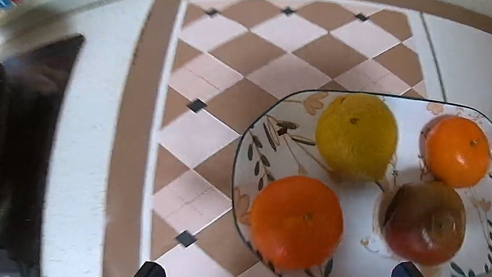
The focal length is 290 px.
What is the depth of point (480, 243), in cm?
21.4
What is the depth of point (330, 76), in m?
0.256
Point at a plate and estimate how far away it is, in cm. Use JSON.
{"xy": [278, 147], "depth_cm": 23.0}
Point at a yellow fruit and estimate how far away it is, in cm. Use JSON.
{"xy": [357, 130], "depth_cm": 17.7}
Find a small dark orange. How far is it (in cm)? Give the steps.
Location: (297, 215)
Edges: (291, 176), (301, 269)
Apparent size = √((301 - 291)² + (269 - 176)²) = 94 px
True size ≈ 6.1 cm
Distance from the camera = focal length · true size / apparent size = 290 · 6.1 / 94 = 18.8 cm
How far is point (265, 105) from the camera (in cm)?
25.0
